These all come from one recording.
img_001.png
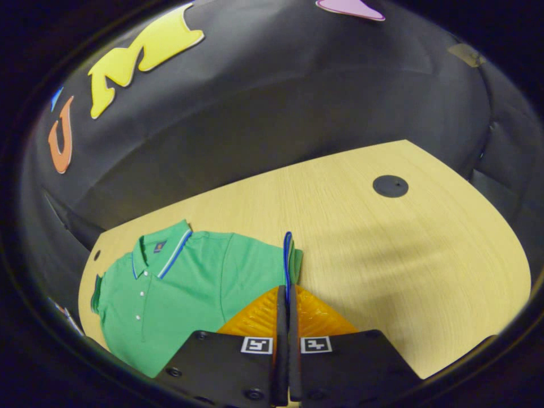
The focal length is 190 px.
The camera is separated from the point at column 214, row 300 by 17 cm.
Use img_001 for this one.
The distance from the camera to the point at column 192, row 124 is 28 cm.
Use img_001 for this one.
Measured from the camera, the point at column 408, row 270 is 12 cm away.
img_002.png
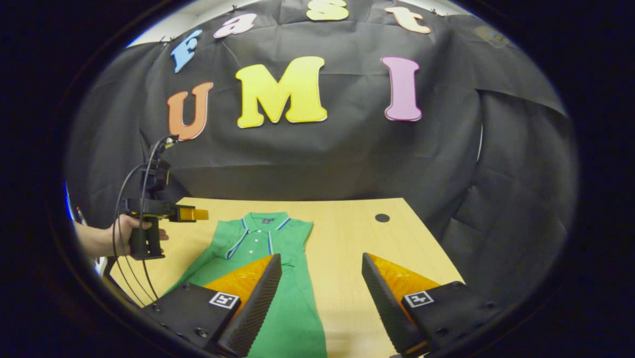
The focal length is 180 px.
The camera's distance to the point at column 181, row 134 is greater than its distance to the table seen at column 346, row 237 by 11 cm.
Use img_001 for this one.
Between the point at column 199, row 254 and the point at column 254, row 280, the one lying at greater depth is the point at column 199, row 254.
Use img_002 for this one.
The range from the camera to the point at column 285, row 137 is 61 cm.
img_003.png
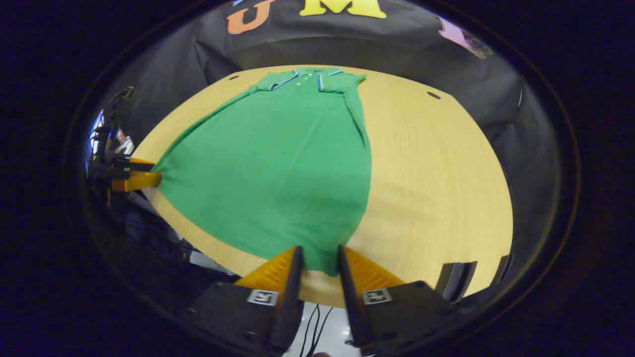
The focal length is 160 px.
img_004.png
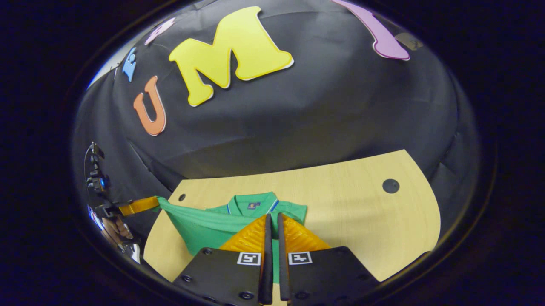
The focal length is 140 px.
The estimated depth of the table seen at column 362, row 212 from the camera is 25 cm.
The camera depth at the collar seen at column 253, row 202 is 40 cm.
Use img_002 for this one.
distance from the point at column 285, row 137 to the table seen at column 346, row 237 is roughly 44 cm
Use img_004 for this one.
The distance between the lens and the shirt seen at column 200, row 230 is 16 cm.
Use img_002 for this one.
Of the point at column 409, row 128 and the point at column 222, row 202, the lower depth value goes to the point at column 409, row 128.
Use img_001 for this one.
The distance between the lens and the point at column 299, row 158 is 35 cm.
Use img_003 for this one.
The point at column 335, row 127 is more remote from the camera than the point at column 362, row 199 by 7 cm.
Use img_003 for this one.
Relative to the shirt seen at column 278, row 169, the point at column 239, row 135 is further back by 4 cm.
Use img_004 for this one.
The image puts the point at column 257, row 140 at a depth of 41 cm.
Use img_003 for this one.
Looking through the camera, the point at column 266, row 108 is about 28 cm away.
